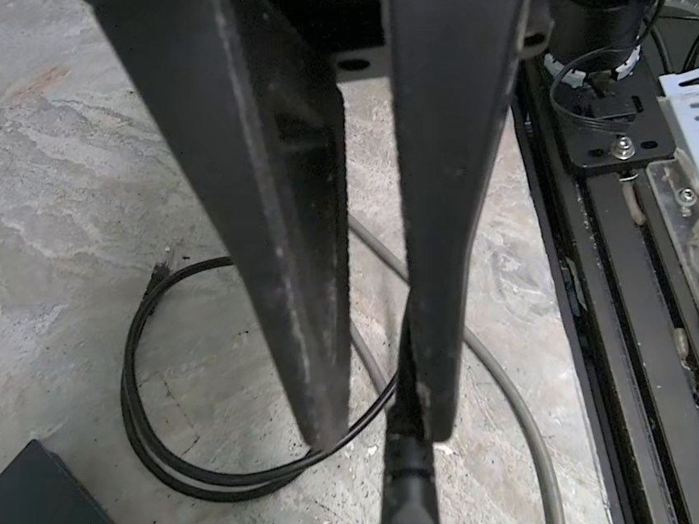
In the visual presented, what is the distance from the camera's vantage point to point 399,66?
75 millimetres

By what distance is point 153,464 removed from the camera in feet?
1.096

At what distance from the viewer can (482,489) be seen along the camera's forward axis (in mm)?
287

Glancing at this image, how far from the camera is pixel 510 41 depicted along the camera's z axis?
0.072m

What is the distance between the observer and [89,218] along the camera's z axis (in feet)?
1.442

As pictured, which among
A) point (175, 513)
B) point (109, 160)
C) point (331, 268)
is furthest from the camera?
point (109, 160)

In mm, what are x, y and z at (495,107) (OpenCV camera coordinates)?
(21, -20, 74)

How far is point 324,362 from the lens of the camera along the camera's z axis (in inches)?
3.71

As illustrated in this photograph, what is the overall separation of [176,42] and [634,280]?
1.020 feet

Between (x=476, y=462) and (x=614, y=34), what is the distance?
0.272 meters

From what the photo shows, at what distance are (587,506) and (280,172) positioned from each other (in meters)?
0.260

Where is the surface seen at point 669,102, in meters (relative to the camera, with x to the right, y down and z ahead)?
(0.228, -0.106, 0.370)

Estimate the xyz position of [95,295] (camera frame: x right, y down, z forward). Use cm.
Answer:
(-17.3, 2.1, 40.3)

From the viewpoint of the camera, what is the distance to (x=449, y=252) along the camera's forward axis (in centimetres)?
8.3

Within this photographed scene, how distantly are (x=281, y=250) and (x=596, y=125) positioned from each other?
1.110 feet

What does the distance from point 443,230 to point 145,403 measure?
318mm

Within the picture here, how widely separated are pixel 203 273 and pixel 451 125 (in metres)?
0.337

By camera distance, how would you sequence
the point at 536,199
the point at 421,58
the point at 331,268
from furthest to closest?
the point at 536,199, the point at 331,268, the point at 421,58

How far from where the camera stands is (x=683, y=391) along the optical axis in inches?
11.23

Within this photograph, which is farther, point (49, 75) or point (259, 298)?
point (49, 75)

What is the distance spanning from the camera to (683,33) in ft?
1.308

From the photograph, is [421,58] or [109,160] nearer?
[421,58]

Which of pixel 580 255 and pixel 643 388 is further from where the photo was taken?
pixel 580 255
